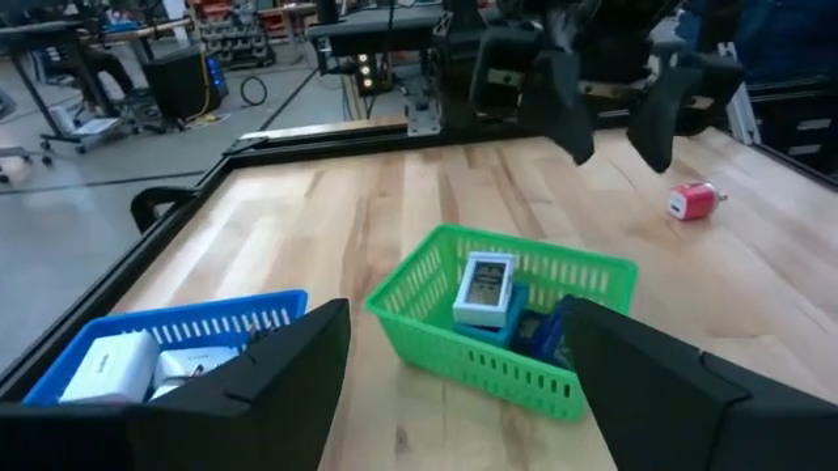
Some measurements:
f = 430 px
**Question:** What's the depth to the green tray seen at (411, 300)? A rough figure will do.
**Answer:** 31 centimetres.

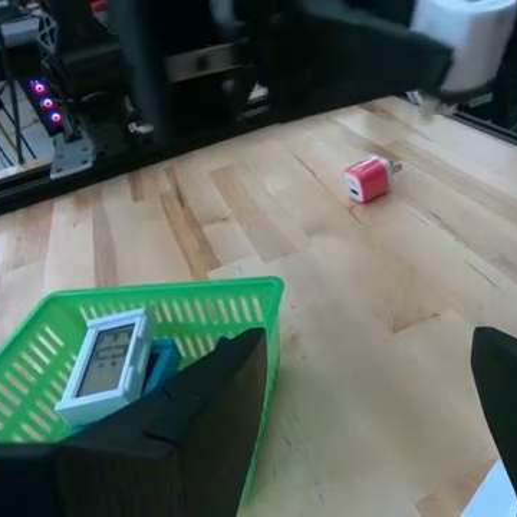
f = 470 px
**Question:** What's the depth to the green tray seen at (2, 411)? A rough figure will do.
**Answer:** 24 centimetres.

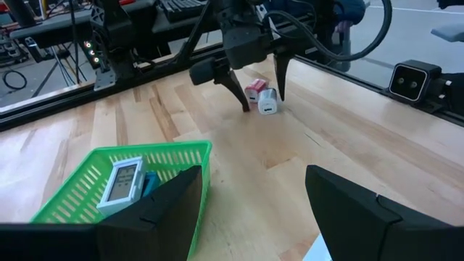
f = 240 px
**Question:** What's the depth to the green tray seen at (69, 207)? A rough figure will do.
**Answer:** 24 centimetres.

